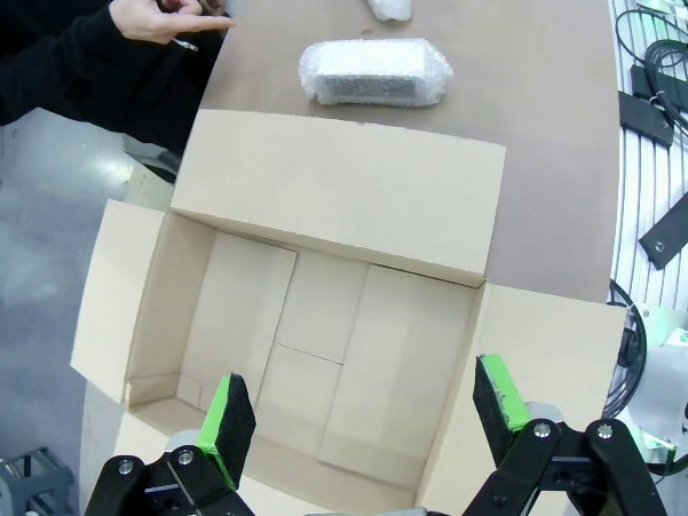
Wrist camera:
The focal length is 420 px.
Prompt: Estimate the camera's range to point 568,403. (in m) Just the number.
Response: 0.286

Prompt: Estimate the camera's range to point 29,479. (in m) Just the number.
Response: 1.372

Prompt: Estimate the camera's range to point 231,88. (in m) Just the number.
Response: 0.576

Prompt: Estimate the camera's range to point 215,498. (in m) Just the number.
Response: 0.079

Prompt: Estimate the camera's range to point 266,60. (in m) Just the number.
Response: 0.568

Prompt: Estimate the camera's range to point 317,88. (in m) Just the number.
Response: 0.484

